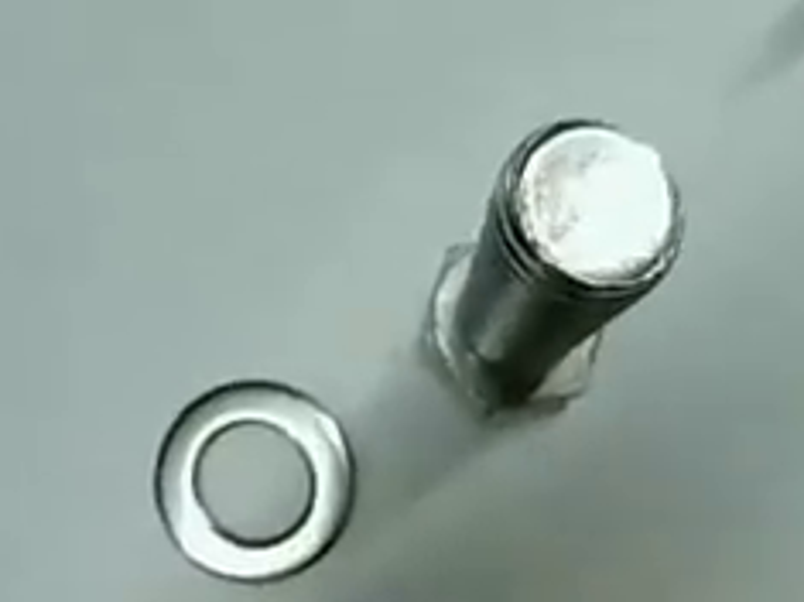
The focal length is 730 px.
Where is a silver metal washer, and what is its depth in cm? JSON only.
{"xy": [268, 405], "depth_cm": 13.2}
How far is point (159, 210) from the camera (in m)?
0.137
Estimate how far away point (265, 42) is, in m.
0.142
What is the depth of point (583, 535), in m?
0.128
